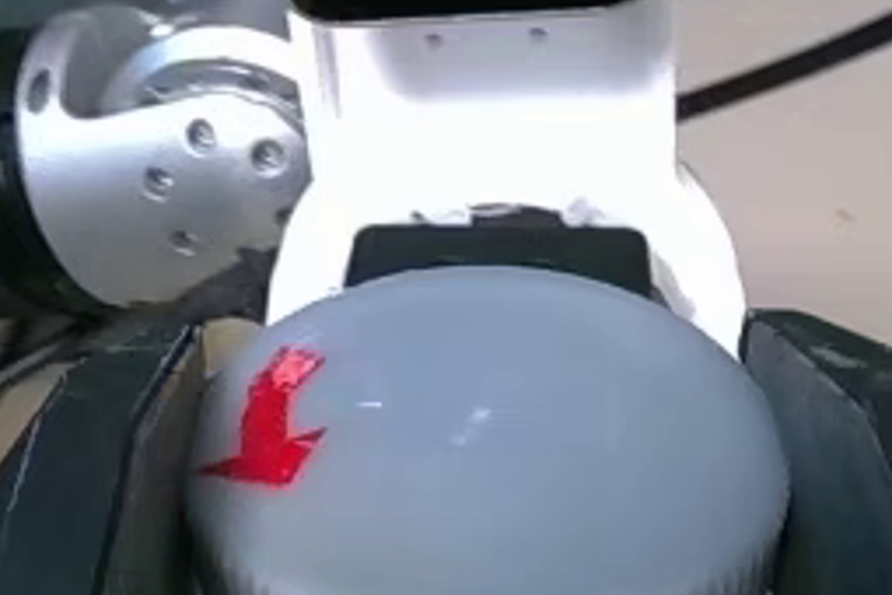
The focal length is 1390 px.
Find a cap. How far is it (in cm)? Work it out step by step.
Pixel: (491, 463)
Opposite edges: (193, 453), (773, 544)
Size in pixels = √((773 − 193)² + (544 − 453)²) = 587 px
Real size ≈ 4.9 cm
Distance = focal length × real size ÷ size in pixels = 1390 × 4.9 ÷ 587 = 11.6 cm
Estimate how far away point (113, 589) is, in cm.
9.3
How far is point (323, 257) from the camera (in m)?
0.193
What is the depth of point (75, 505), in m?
0.099
